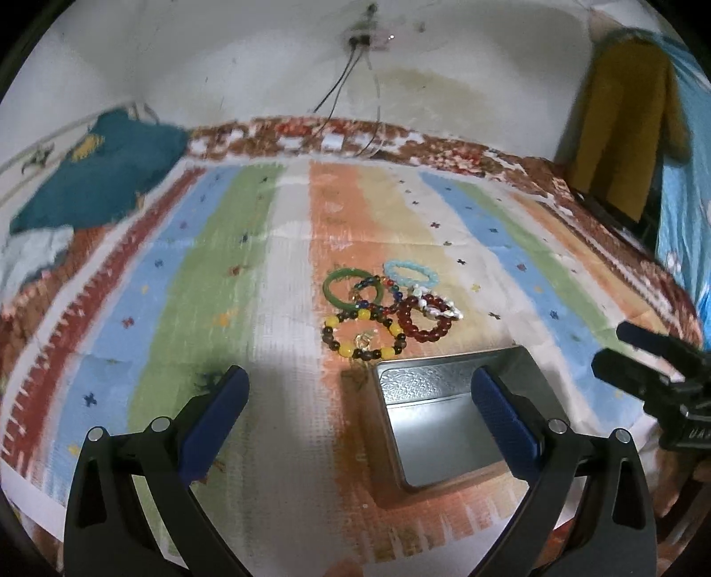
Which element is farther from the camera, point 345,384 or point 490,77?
point 490,77

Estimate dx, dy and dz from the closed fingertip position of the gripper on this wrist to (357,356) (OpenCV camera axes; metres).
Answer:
(-0.003, 0.026, 0.128)

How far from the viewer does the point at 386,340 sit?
0.28 metres

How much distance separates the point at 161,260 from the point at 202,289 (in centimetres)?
11.2

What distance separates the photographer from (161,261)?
12.49 inches

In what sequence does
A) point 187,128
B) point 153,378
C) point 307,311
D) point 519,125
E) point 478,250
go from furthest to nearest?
point 519,125 → point 187,128 → point 478,250 → point 307,311 → point 153,378

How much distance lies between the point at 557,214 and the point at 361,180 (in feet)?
2.55

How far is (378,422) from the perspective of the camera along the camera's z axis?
0.16 meters

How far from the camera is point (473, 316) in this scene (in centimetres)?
32.6

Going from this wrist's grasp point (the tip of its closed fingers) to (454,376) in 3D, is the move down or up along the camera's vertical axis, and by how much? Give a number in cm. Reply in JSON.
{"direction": "down", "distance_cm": 3.4}

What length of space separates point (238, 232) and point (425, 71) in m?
0.99

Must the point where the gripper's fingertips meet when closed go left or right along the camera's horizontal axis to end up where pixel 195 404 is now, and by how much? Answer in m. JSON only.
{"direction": "left", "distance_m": 0.055}

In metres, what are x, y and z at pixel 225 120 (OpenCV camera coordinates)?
(-0.538, -0.695, 0.834)

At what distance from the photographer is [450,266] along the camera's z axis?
40.2cm

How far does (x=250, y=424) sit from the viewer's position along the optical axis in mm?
187

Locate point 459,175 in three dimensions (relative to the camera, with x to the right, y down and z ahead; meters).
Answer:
(0.336, -0.401, 0.820)

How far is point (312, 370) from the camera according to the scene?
23.8 centimetres

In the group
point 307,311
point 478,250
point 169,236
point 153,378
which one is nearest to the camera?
point 153,378

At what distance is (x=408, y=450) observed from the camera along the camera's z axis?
0.634 feet

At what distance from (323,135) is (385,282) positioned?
770 mm

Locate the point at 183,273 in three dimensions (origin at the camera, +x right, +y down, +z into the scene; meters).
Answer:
(-0.234, -0.026, 0.306)

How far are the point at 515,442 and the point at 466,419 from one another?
172mm

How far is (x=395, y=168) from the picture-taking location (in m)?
0.73

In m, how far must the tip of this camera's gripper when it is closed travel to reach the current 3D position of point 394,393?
0.10

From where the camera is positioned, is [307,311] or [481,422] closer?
[481,422]

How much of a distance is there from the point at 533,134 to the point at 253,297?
144.0cm

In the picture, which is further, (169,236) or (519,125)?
(519,125)
